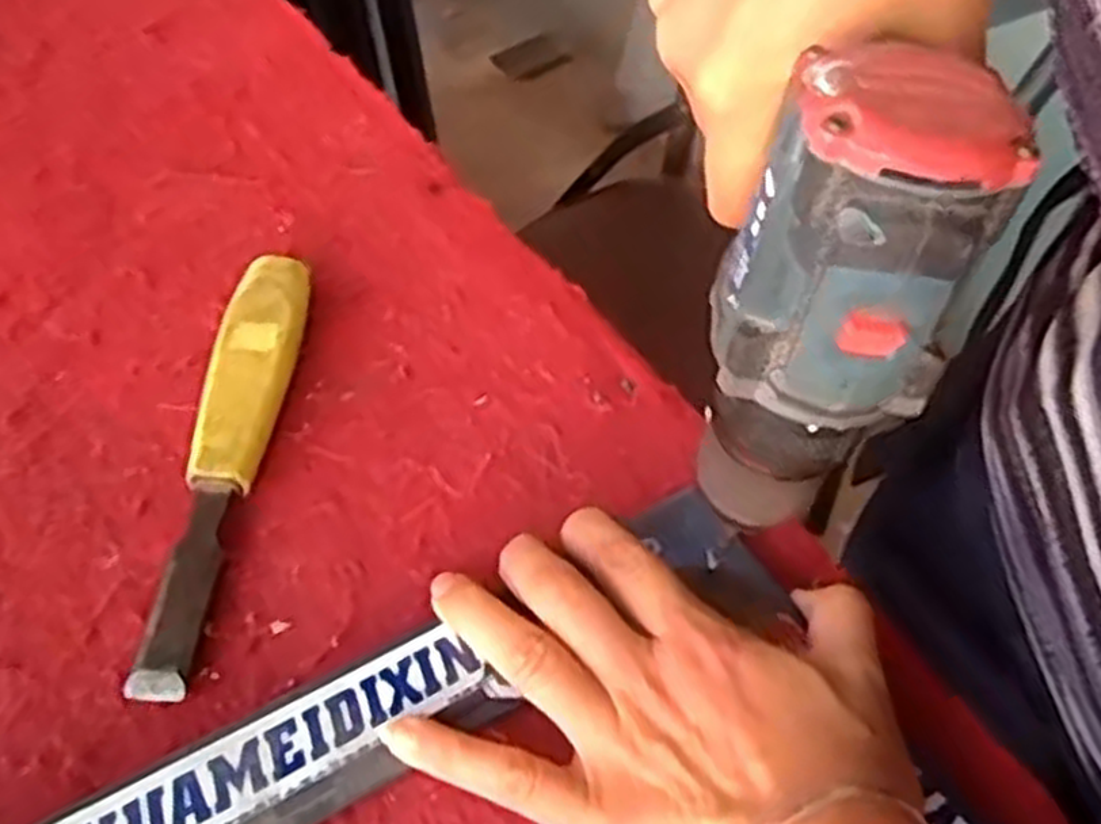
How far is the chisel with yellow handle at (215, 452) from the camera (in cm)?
38.0
